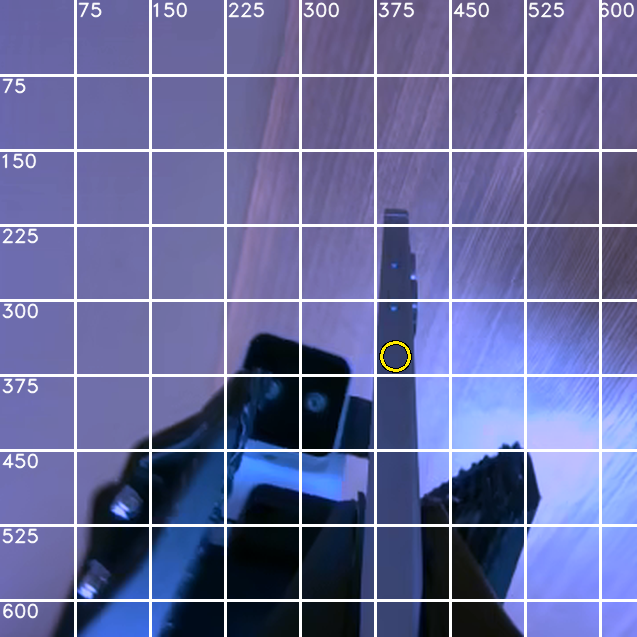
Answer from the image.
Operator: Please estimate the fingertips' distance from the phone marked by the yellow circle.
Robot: Distance is 0.03 meters.
